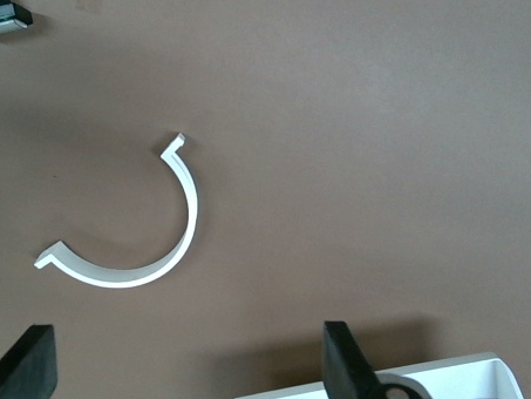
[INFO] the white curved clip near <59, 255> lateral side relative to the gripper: left
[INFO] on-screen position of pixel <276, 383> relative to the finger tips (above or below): below
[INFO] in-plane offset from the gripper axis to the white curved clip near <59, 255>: left by 15cm / down by 6cm
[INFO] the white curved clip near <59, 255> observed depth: 45cm
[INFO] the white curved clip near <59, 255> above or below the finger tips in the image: above
